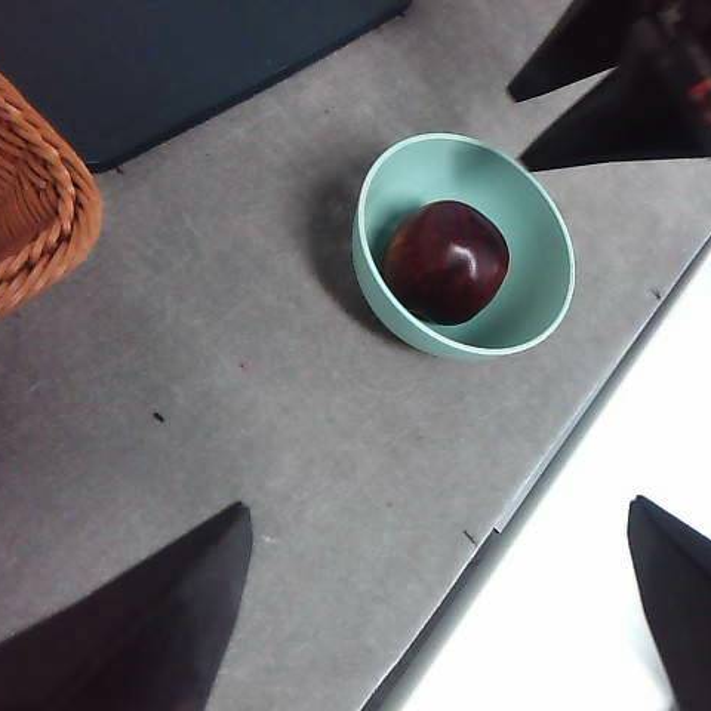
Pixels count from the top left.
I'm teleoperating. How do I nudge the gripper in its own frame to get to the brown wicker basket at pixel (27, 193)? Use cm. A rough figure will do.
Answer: In the tool frame, the offset from the fingertips to the brown wicker basket at pixel (27, 193) is 16 cm to the left, 4 cm up and 15 cm forward.
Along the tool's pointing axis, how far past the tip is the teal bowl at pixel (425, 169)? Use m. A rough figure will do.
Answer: Measured along the approach axis, the fingertips are short of the teal bowl at pixel (425, 169) by 0.27 m.
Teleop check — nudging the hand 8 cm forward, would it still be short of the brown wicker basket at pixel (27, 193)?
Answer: Yes
